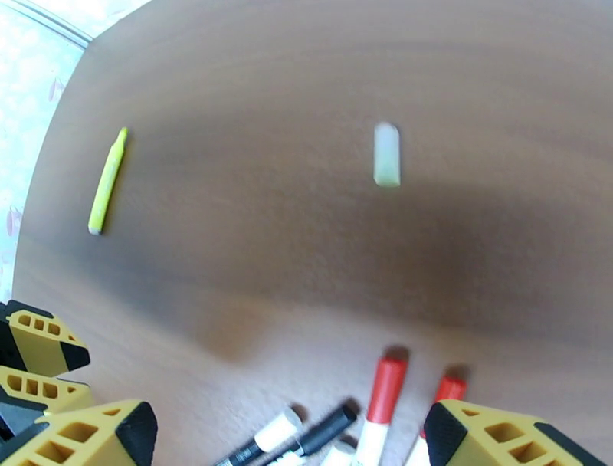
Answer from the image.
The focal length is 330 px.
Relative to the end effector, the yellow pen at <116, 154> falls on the left.
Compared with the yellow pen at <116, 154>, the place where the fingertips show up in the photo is lower.
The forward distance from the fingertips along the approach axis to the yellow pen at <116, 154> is 26 cm.
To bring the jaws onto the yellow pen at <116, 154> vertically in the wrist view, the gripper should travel 5 cm up.
